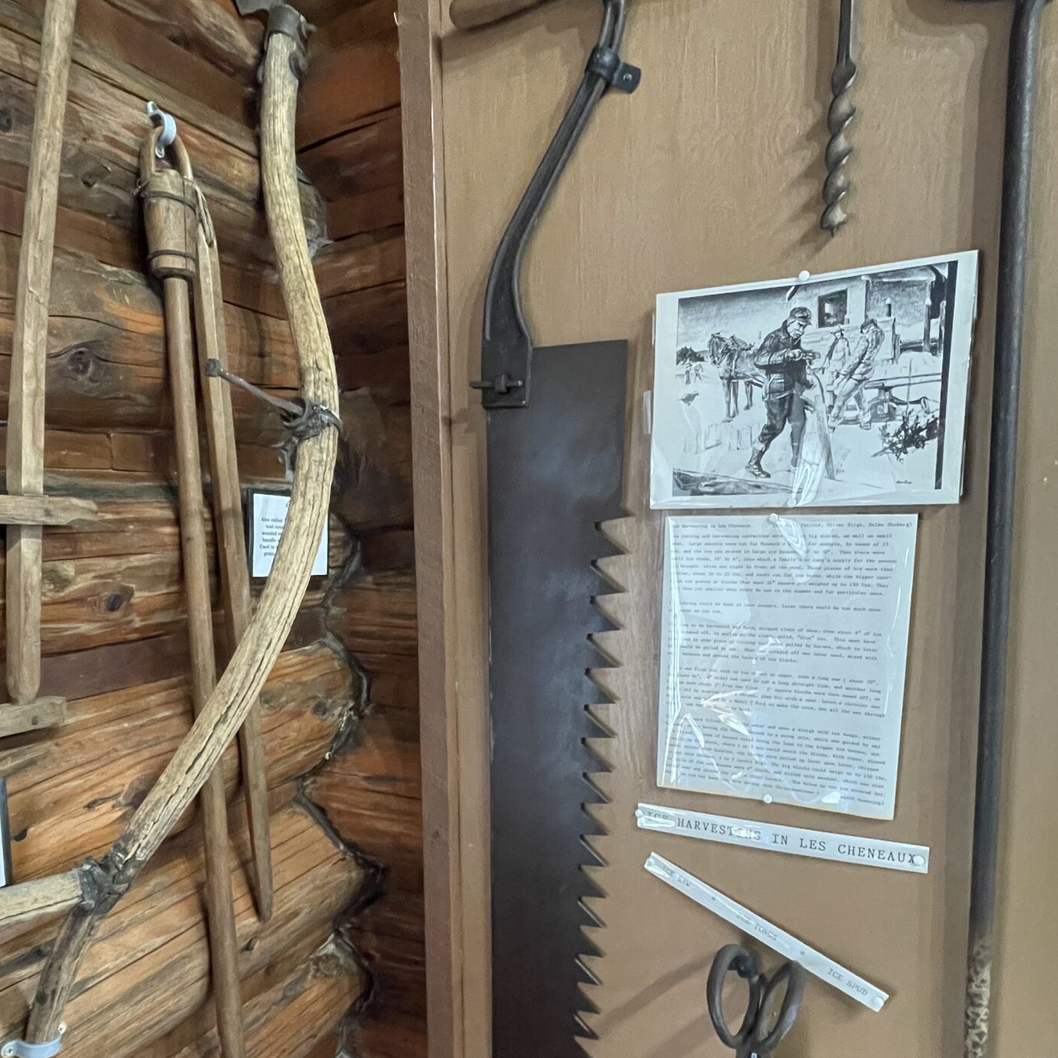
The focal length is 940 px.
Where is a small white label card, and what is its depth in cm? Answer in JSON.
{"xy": [787, 839], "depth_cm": 88.7}
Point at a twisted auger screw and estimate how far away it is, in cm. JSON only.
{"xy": [844, 65], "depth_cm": 79.0}
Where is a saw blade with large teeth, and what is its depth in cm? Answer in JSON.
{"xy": [549, 839], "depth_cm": 99.5}
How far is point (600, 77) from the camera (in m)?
0.884
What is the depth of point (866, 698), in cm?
84.5
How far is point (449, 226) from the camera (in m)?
0.993
